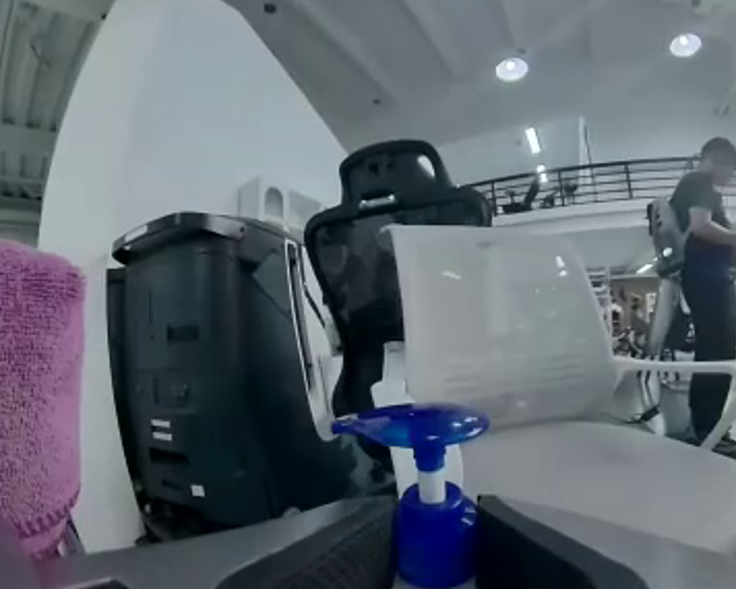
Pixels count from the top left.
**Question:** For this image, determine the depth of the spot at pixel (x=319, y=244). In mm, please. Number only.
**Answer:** 884

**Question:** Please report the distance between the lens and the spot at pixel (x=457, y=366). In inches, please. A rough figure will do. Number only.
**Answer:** 20

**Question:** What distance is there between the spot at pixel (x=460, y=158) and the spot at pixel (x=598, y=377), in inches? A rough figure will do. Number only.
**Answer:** 237

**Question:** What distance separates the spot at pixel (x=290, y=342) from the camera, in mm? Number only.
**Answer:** 1043

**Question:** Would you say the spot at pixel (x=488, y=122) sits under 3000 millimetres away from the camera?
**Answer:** nope

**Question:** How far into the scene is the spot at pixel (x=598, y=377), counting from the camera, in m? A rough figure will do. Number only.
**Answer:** 0.52

